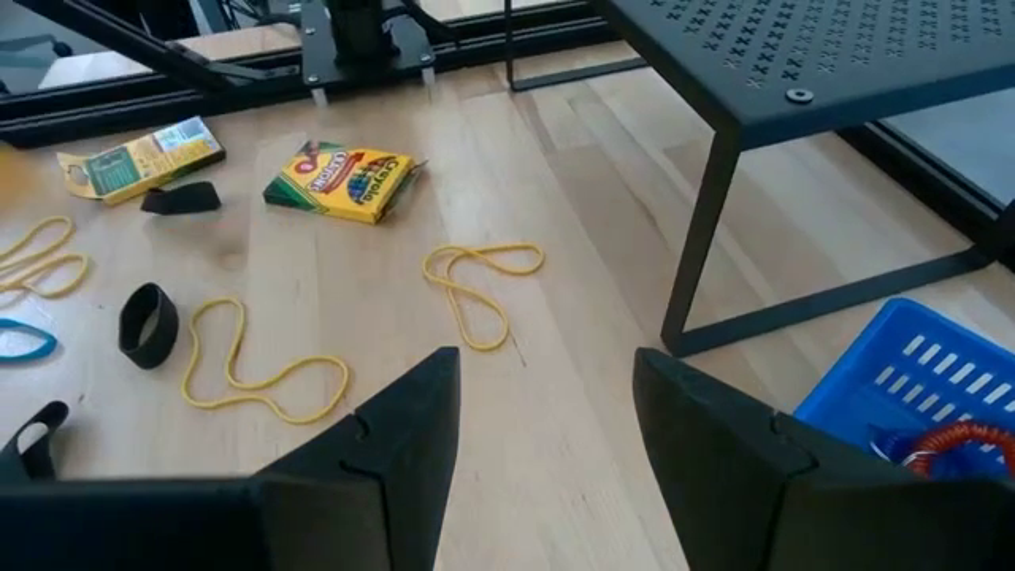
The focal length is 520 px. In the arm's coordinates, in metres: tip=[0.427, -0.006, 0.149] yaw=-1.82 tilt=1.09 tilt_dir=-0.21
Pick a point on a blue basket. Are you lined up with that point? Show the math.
Blue basket: at (922, 375)
Where the gripper would land, going straight down: (553, 566)
Gap right in the image: about 0.185 m
Gap up in the image: about 0.076 m
Image right, in the arm's axes = (cos(yaw), sin(yaw)) = (cos(-1.82), sin(-1.82)) = (-0.247, -0.969)
Image up, in the arm's axes = (-sin(yaw), cos(yaw)) = (0.969, -0.247)
Move = gap right * image right + gap up * image up = 0.185 * (-0.247, -0.969) + 0.076 * (0.969, -0.247) = (0.028, -0.198) m
Target = tip + move = (0.427, -0.006) + (0.028, -0.198) = (0.455, -0.204) m
Length of the move = sqrt(0.028^2 + (-0.198)^2) = 0.200 m
Lined up (within 0.02 m)? 0.200 >= 0.02, so no
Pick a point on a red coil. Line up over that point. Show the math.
Red coil: at (963, 430)
Where the gripper would land, going straight down: (553, 566)
Gap right in the image: about 0.191 m
Gap up in the image: about 0.050 m
Image right, in the arm's axes = (cos(yaw), sin(yaw)) = (cos(-1.82), sin(-1.82)) = (-0.247, -0.969)
Image up, in the arm's axes = (-sin(yaw), cos(yaw)) = (0.969, -0.247)
Move = gap right * image right + gap up * image up = 0.191 * (-0.247, -0.969) + 0.050 * (0.969, -0.247) = (0.001, -0.197) m
Target = tip + move = (0.427, -0.006) + (0.001, -0.197) = (0.428, -0.203) m
Length of the move = sqrt(0.001^2 + (-0.197)^2) = 0.197 m
Lined up already (within 0.02 m)? 0.197 >= 0.02, so no
